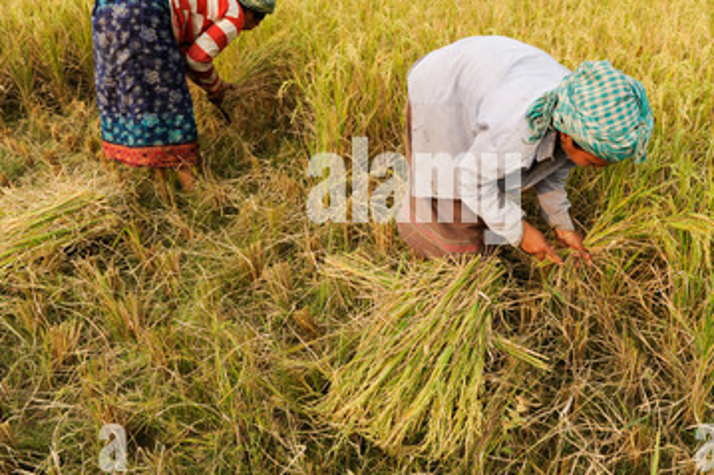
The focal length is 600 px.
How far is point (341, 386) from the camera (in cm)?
170.7
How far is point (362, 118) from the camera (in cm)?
244.9
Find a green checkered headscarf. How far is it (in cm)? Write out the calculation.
Pixel: (597, 112)
Opposite edges: (534, 102), (653, 126)
Size in the image = √((653 - 534)² + (126 - 102)²) = 121 px
Actual size ≈ 30.2 cm
Depth = focal length × actual size / size in the image = 600 × 30.2 / 121 = 149.8 cm
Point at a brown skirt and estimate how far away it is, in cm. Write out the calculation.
Pixel: (436, 225)
Opposite edges: (406, 104), (456, 253)
Size in the image = √((456 - 406)² + (253 - 104)²) = 157 px
Actual size ≈ 55.0 cm
Depth = focal length × actual size / size in the image = 600 × 55.0 / 157 = 210.2 cm
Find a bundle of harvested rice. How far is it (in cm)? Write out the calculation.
Pixel: (420, 354)
Opposite edges: (390, 452), (448, 261)
Size in the image = √((448 - 390)² + (452 - 261)²) = 200 px
Actual size ≈ 56.1 cm
Depth = focal length × actual size / size in the image = 600 × 56.1 / 200 = 168.3 cm
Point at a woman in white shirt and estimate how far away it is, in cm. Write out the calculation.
Pixel: (510, 144)
Opposite edges: (398, 213), (631, 78)
Size in the image = √((631 - 398)² + (213 - 78)²) = 269 px
Actual size ≈ 82.0 cm
Depth = focal length × actual size / size in the image = 600 × 82.0 / 269 = 182.9 cm
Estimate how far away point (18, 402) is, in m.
1.797
